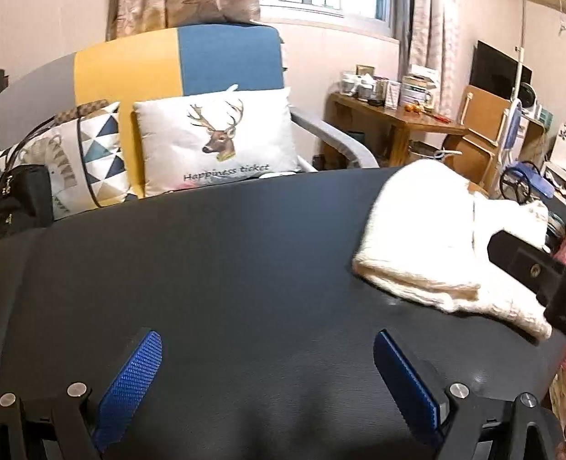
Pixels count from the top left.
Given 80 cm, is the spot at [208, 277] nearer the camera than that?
yes
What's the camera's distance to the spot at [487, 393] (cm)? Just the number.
20.0
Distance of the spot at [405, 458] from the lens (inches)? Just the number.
6.4
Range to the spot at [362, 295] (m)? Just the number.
0.312
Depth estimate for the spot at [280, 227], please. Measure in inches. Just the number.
16.0
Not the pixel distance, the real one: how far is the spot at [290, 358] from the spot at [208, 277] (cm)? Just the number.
14.0
